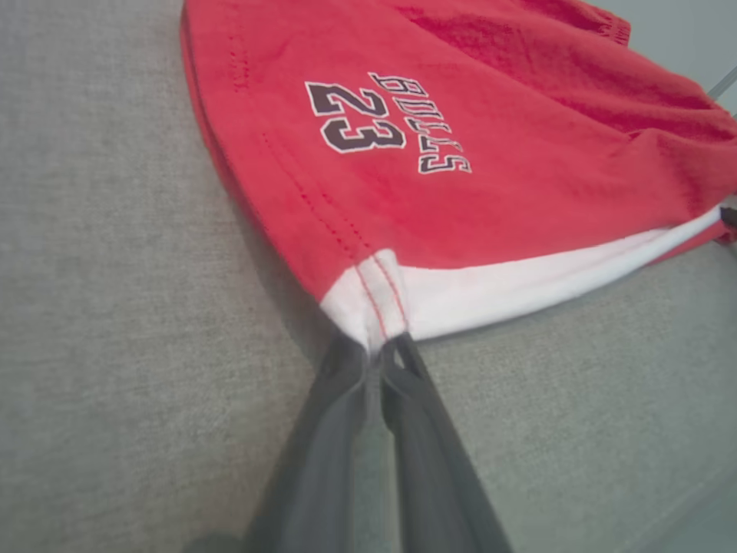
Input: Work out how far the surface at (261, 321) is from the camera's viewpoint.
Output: Approximately 10.3 centimeters
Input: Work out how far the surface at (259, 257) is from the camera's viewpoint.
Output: Approximately 11.0 centimeters
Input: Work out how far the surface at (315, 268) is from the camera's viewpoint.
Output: Approximately 9.8 centimeters
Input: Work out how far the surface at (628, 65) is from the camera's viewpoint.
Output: Approximately 20.2 centimeters
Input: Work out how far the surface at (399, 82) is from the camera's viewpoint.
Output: Approximately 16.2 centimeters
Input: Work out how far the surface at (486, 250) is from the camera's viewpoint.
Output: Approximately 13.9 centimeters
